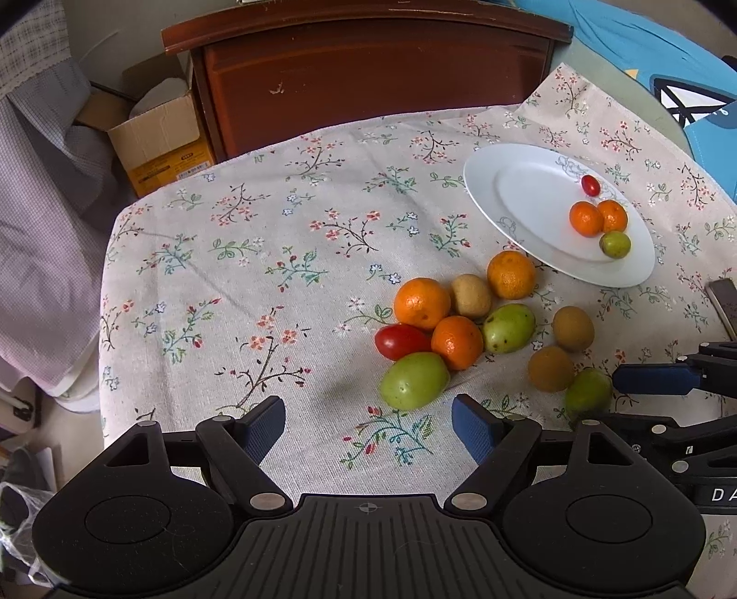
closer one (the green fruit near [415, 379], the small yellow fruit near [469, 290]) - the green fruit
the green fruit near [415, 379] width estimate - 3.6cm
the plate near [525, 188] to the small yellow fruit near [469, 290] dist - 17.0cm
